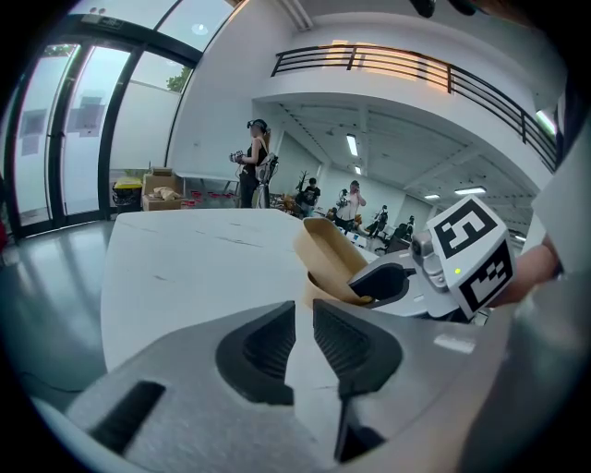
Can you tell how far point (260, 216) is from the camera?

565 millimetres.

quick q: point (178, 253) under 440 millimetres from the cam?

Yes.

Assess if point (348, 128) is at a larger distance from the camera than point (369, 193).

No.

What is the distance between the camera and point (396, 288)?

163 millimetres.

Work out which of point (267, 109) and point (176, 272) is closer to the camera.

Point (176, 272).

